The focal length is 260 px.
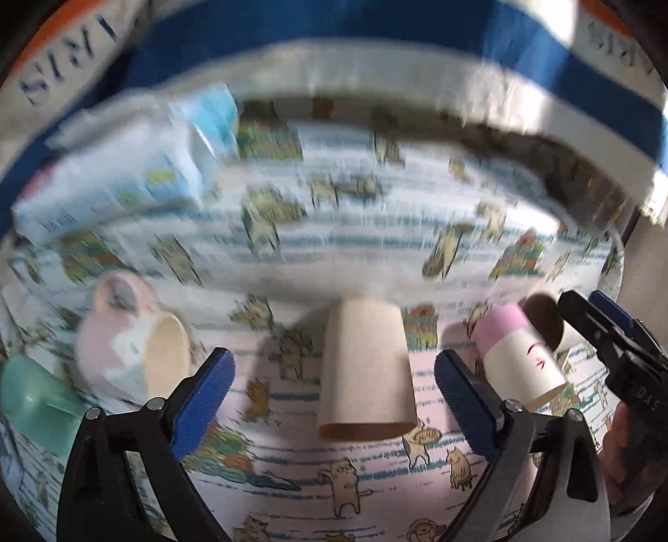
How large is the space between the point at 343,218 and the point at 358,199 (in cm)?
1.6

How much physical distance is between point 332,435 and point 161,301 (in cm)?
17.5

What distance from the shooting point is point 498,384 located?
7.28 inches

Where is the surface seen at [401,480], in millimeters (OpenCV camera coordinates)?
(57, 167, 156)

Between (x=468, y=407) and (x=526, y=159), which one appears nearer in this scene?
(x=468, y=407)

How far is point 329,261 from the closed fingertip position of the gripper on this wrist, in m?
0.063

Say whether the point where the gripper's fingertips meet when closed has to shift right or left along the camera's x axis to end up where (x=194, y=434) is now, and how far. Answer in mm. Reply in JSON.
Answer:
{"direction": "left", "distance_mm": 46}

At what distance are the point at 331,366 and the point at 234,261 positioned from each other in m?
0.097

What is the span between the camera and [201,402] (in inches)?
2.92

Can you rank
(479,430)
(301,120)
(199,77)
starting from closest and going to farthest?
1. (479,430)
2. (199,77)
3. (301,120)

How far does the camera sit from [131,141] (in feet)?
0.307

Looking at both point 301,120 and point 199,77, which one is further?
point 301,120

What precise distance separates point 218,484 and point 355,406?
5.34 inches

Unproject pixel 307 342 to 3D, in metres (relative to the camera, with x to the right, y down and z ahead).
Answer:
(-0.024, 0.062, 0.245)

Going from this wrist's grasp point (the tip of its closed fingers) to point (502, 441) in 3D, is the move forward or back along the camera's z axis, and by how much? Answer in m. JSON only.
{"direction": "back", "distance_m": 0.080}

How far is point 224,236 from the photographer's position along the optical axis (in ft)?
0.482

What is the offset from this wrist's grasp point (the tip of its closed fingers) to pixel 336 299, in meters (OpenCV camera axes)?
(0.003, -0.017, 0.076)

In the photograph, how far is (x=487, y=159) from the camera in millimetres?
232

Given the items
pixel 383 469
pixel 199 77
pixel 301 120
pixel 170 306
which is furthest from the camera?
pixel 301 120

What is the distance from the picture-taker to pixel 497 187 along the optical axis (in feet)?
0.667

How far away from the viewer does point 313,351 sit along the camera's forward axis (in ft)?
0.790

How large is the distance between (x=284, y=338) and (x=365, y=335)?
0.308 ft

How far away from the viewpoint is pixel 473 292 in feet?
0.737

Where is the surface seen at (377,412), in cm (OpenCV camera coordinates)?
(2.8, 8.3, 14.1)

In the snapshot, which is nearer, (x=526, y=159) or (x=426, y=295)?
(x=426, y=295)

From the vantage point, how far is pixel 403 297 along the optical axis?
8.41 inches

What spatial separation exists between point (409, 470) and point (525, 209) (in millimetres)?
254
